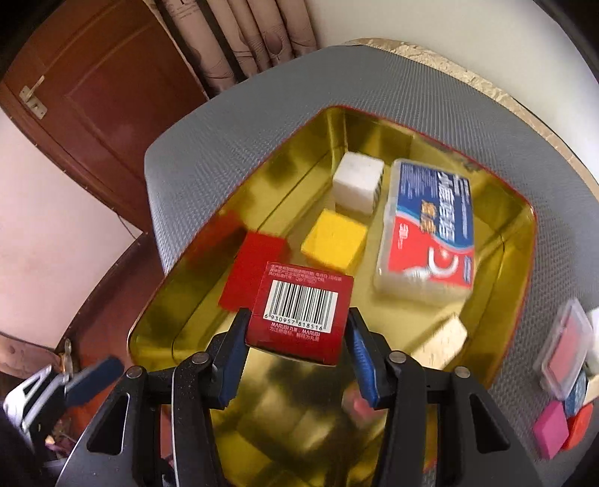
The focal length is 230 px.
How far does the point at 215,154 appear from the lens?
24.6 cm

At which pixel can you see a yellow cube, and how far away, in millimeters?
(333, 240), 132 millimeters

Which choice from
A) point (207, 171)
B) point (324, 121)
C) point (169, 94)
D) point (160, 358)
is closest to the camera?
point (160, 358)

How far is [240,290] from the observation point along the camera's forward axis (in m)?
0.15

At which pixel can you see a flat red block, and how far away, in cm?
(251, 274), 15.2 cm

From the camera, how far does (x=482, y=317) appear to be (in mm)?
103

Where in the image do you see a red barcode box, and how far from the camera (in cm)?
(303,311), 10.2 cm

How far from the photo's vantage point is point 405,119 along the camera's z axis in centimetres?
20.3

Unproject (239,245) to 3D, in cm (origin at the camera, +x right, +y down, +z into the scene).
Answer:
(-4.2, -0.6, 16.9)

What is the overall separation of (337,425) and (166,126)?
816mm

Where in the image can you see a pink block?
(550, 431)

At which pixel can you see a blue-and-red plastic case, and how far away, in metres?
(431, 232), 0.115 metres

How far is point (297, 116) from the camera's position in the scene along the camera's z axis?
9.42 inches

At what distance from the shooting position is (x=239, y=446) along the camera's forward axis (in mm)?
107

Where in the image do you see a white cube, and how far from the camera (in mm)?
[358,182], 142 mm

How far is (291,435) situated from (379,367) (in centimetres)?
9.9

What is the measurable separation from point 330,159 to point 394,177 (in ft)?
0.23

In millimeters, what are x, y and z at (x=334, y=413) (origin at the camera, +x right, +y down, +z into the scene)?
(25, 104, 120)

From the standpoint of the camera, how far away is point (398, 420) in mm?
47

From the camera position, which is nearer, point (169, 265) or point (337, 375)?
point (337, 375)

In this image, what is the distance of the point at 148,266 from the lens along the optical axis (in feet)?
2.90

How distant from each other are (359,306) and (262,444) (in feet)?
0.40

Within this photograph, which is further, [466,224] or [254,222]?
[254,222]
